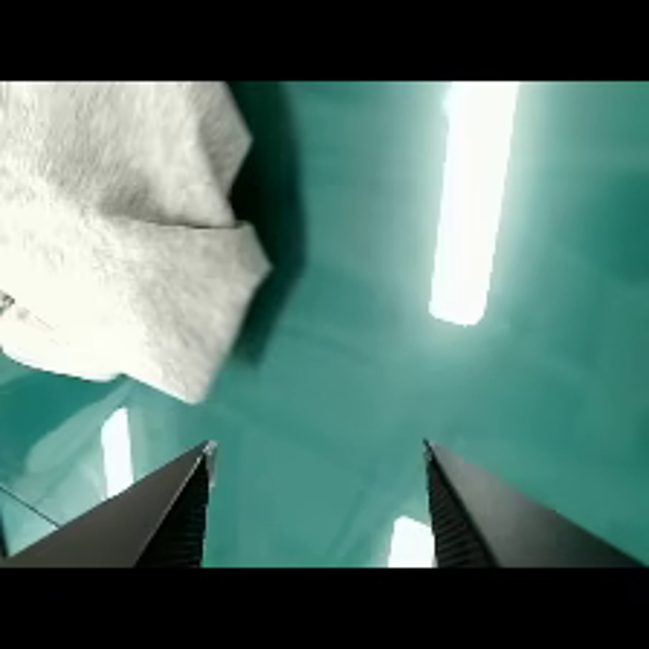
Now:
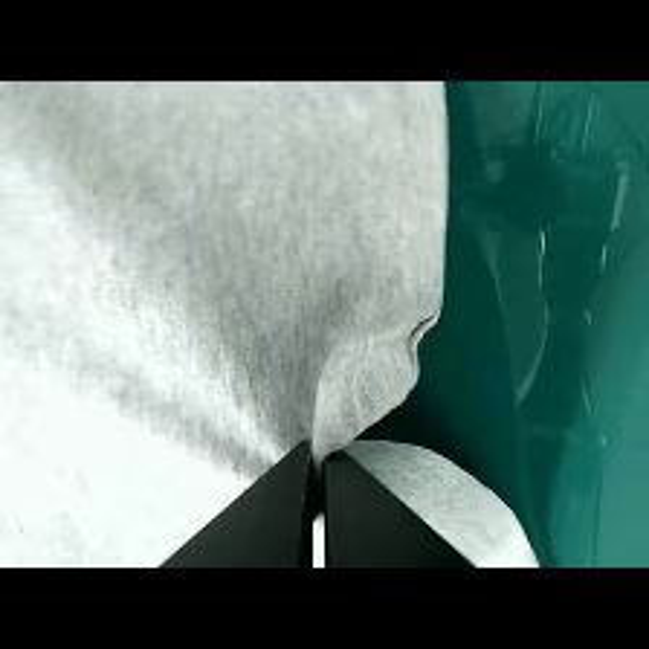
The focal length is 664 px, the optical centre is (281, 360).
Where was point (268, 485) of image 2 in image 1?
on the gripper
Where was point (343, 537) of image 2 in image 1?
on the gripper
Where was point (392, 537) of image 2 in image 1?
on the gripper
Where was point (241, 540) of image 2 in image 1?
on the gripper
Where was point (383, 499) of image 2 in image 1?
on the gripper
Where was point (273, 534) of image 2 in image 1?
on the gripper
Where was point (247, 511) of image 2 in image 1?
on the gripper
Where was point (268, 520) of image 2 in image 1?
on the gripper
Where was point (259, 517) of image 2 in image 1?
on the gripper
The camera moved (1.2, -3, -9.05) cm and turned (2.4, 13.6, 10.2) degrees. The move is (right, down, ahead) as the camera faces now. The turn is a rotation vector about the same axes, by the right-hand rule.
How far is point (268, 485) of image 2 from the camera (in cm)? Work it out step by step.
Match in image 1: it moves with the camera, so can't triangulate
Depth by eye ~ 13.7 cm
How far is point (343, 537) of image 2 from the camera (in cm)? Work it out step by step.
Match in image 1: it moves with the camera, so can't triangulate
Depth by eye ~ 11.4 cm
